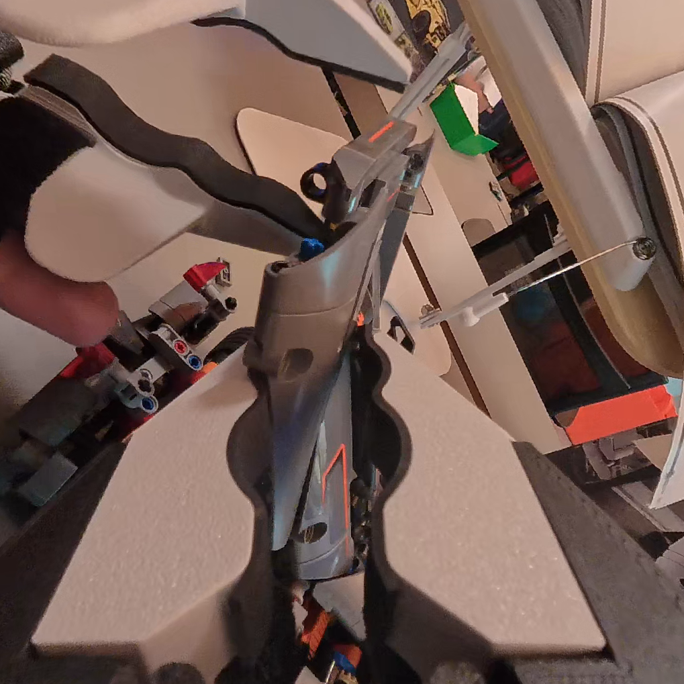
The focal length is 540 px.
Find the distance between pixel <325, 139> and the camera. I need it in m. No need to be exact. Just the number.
0.47
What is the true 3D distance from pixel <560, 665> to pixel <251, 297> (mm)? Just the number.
276
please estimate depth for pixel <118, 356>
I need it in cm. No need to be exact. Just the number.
19
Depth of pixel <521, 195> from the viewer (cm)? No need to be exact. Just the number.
255
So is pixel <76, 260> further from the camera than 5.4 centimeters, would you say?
yep
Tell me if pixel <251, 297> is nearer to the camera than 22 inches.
yep
